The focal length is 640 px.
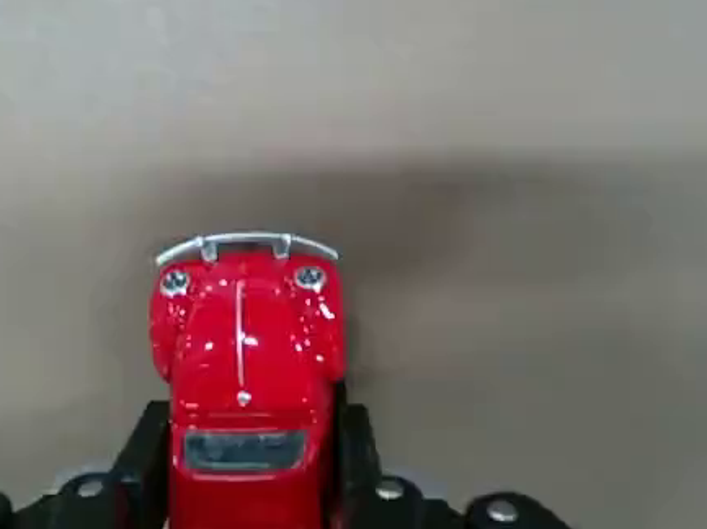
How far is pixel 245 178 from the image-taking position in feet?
0.524

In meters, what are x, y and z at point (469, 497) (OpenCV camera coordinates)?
(0.032, 0.065, 0.183)

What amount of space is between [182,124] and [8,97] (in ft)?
0.149

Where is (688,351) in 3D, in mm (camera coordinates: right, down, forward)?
(87, 23, 176)

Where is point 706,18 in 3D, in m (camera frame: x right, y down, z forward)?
(0.084, -0.059, 0.156)

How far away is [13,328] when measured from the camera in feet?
0.545

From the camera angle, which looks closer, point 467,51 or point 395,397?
point 467,51

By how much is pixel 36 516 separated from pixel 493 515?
0.247 ft

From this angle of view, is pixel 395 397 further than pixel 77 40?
Yes

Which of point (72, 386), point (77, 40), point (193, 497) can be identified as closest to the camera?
point (193, 497)

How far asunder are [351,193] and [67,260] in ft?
0.254

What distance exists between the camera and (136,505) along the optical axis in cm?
11.3

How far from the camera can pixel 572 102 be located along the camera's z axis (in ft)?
0.522

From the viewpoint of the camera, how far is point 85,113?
0.505 ft

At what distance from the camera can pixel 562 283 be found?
0.170 meters

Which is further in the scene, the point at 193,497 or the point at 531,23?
the point at 531,23

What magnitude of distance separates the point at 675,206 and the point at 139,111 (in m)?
0.137

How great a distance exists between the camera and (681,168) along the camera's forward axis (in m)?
0.164

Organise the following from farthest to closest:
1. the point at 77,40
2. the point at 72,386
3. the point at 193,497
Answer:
the point at 72,386
the point at 77,40
the point at 193,497

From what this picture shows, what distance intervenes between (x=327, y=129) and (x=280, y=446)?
0.254ft

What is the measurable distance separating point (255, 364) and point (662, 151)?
0.372ft

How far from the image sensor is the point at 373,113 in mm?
157

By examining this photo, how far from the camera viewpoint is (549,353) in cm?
17.4
